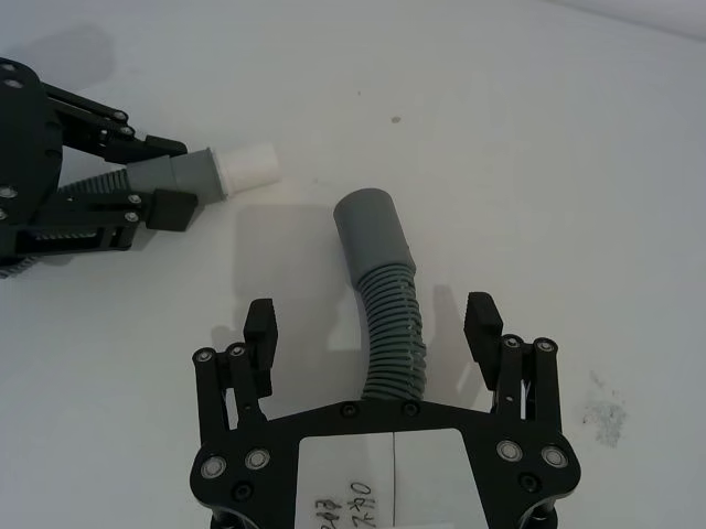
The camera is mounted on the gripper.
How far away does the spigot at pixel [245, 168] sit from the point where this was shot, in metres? I'd estimate 0.187 m.
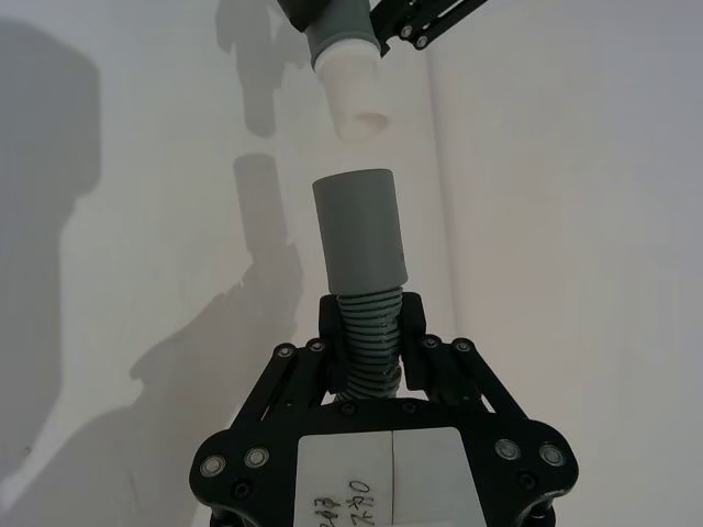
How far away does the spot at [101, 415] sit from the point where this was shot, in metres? I'd estimate 0.121 m.
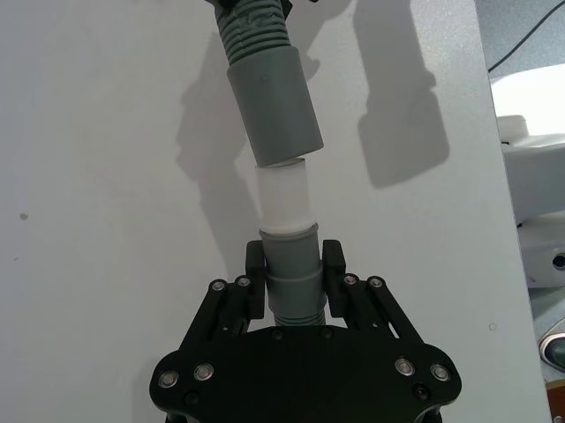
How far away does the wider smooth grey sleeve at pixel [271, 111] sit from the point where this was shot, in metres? I'd estimate 0.145 m.
